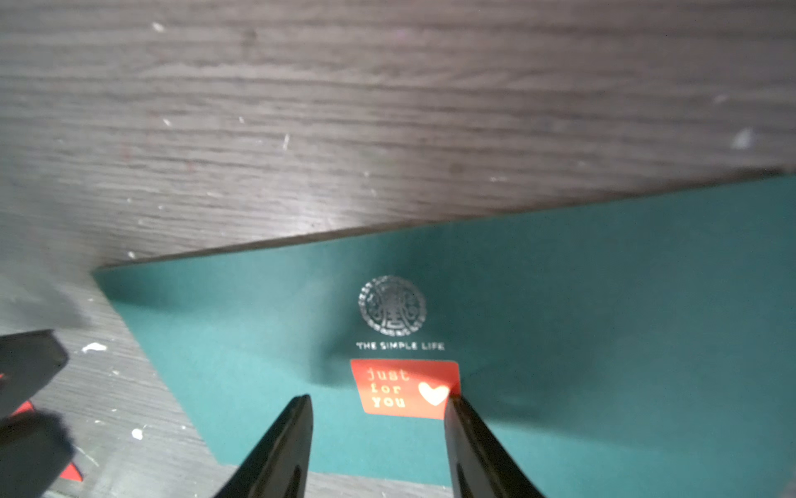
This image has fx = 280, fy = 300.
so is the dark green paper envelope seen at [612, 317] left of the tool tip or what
No.
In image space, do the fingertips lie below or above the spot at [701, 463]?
In the image, the fingertips are above the spot at [701, 463].
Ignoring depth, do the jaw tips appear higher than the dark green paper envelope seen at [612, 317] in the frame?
No.
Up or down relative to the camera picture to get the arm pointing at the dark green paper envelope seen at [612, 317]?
Looks like up.
